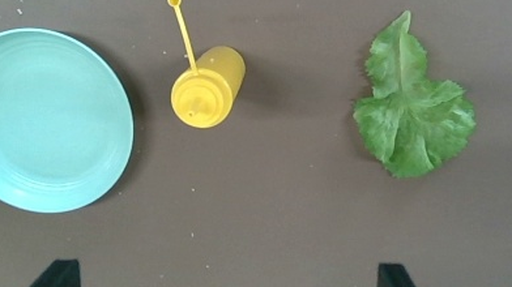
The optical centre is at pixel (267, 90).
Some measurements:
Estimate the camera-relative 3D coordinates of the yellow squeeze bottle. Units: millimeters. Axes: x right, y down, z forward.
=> (-47, 3, 376)
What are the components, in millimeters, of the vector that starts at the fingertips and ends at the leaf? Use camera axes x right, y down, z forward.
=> (165, -28, 360)
